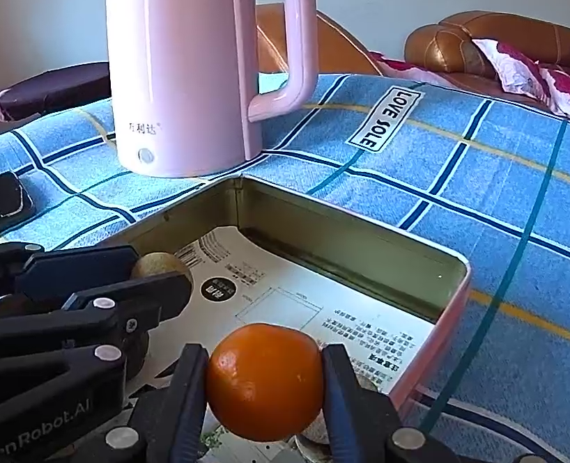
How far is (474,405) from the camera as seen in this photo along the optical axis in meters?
0.17

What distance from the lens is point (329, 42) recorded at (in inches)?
42.82

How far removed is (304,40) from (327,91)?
0.415 feet

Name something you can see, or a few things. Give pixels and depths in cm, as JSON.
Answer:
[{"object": "orange", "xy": [266, 381], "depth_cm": 10.0}]

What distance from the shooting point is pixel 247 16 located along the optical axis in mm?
318

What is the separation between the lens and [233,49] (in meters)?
0.32

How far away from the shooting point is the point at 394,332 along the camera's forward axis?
0.20 metres

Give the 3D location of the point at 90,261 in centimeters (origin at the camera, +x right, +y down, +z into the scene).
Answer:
(-7.8, 1.2, 15.9)

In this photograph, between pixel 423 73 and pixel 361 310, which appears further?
pixel 423 73

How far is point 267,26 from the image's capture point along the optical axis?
3.716ft

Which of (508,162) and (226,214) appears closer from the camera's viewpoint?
(226,214)

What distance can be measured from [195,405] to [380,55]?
2.05 m

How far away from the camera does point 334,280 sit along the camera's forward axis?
9.27 inches

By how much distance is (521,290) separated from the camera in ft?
0.74

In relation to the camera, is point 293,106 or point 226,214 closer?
point 226,214

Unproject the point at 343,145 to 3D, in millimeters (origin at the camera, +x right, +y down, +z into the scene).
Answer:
(52, -76, 370)

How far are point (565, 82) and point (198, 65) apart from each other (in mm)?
2467

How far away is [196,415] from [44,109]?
178.3cm
